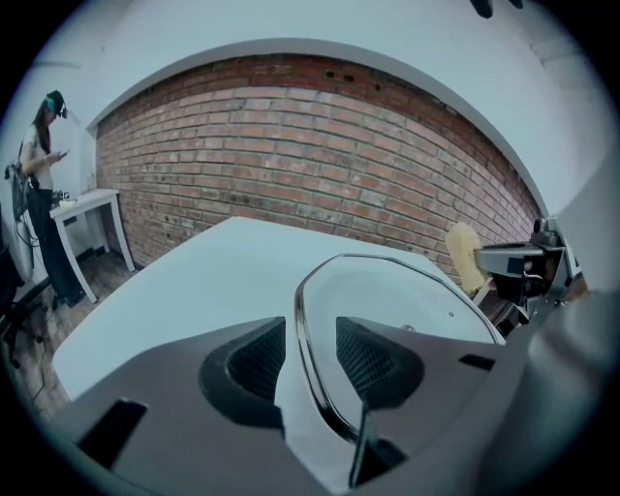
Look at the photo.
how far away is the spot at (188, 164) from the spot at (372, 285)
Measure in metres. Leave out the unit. 0.91
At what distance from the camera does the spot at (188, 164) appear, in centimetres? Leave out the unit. 53
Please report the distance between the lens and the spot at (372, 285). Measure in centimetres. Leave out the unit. 30
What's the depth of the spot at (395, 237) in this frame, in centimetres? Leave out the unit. 63
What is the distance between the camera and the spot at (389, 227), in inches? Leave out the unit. 24
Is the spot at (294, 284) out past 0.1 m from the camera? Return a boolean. True
